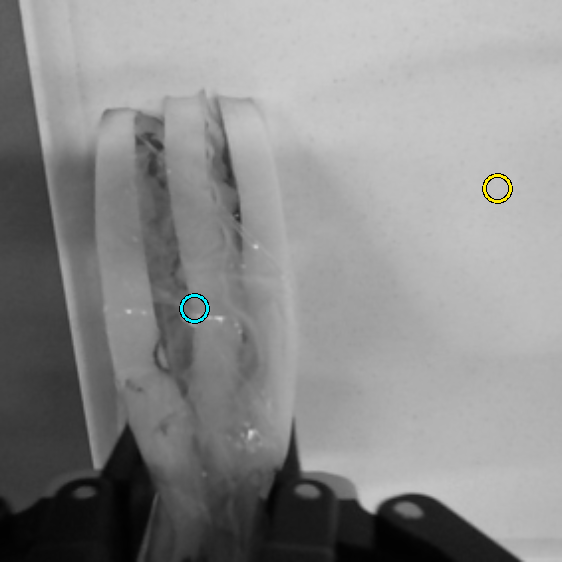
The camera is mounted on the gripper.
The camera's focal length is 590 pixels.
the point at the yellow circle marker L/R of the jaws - right
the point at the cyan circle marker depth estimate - 138 millimeters
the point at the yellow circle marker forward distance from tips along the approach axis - 34 millimeters
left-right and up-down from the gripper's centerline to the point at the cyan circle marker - 3 millimeters to the left, 44 millimeters up
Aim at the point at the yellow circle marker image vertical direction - up
